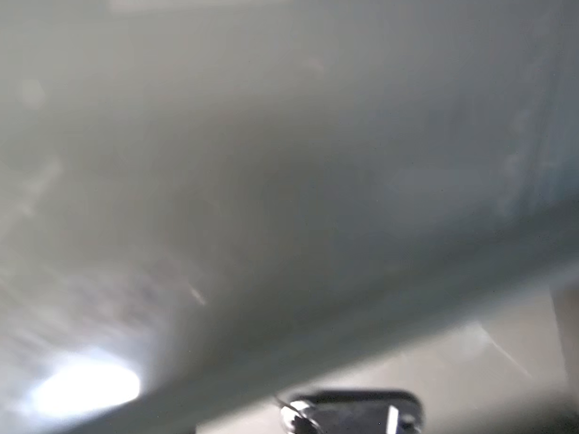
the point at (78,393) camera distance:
11 centimeters
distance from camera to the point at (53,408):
11 centimeters
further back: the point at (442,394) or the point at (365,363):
the point at (442,394)
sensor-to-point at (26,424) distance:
11 centimeters
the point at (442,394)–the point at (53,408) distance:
17 centimeters
